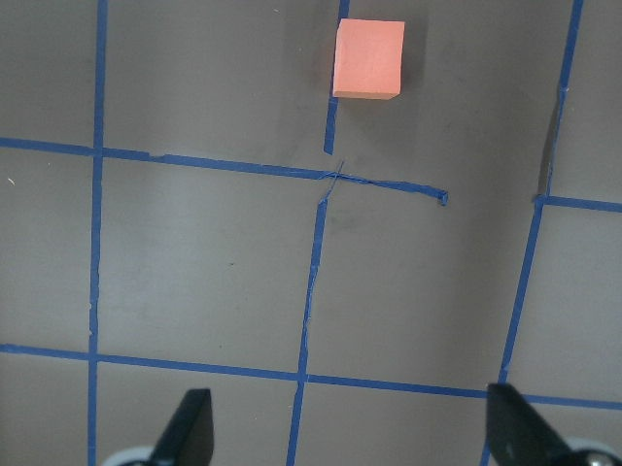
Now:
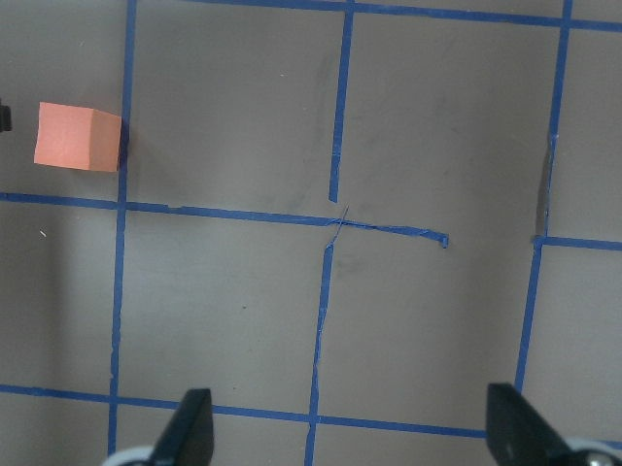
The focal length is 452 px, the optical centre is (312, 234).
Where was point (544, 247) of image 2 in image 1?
[545, 207]
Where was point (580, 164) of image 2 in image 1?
[588, 120]
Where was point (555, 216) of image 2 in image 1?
[558, 174]
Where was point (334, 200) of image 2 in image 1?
[330, 152]
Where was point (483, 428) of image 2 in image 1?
[472, 388]
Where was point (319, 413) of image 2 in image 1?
[308, 371]
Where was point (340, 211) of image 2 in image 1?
[336, 163]
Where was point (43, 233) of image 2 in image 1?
[11, 180]
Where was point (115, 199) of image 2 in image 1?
[90, 145]
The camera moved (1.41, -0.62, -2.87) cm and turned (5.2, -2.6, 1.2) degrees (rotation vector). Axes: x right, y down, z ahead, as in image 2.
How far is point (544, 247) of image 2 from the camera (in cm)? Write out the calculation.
Same point in image 1: (545, 207)
Lens distortion: small
Corrected for the turn = (545, 207) rotated by (-5.2, 2.6, -1.2) degrees = (571, 243)
Shift in x = 571 - 544 = 27 px
Pixels from centre = 571 - 312 = 259 px
Depth = (focal length * move right - pixels from centre * move ahead) / shift = (452 * 1.41 - 259 * (-2.87)) / 27 = (637.32 - (-743.33)) / 27 = 1380.65 / 27 = 51.1 cm
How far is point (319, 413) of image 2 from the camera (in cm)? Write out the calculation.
Same point in image 1: (308, 371)
Lens distortion: small
Corrected for the turn = (308, 371) rotated by (-5.2, 2.6, -1.2) degrees = (332, 417)
Shift in x = 332 - 319 = 13 px
Pixels from centre = 332 - 312 = 20 px
Depth = (focal length * move right - pixels from centre * move ahead) / shift = (452 * 1.41 - 20 * (-2.87)) / 13 = (637.32 - (-57.4)) / 13 = 694.72 / 13 = 53.4 cm
